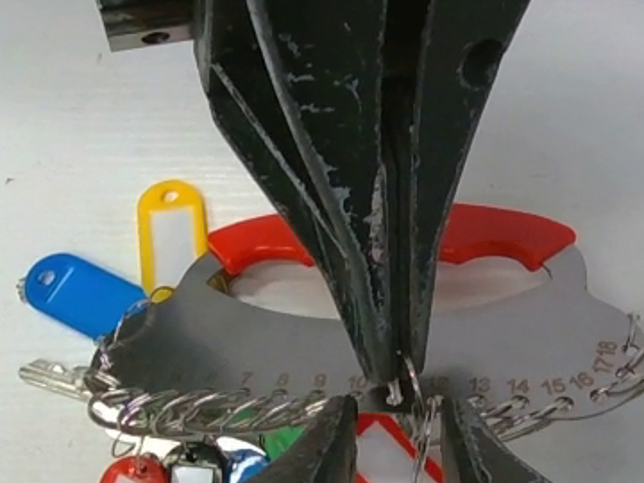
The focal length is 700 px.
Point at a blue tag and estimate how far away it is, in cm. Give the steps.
Position in the image: (72, 290)
Edges: (66, 325), (95, 266)
Apparent size = √((95 − 66)² + (325 − 266)²) = 66 px
Physical size ≈ 2.2 cm
Depth = focal length × physical size ÷ apparent size = 700 × 2.2 ÷ 66 = 23.3 cm
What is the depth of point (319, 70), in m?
0.102
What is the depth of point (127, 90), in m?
0.256
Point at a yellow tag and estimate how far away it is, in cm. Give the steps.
Position in the image: (170, 210)
Edges: (138, 239), (206, 239)
Apparent size = 206 − 138 = 68 px
Physical size ≈ 2.4 cm
Depth = focal length × physical size ÷ apparent size = 700 × 2.4 ÷ 68 = 24.7 cm
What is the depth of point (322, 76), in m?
0.103
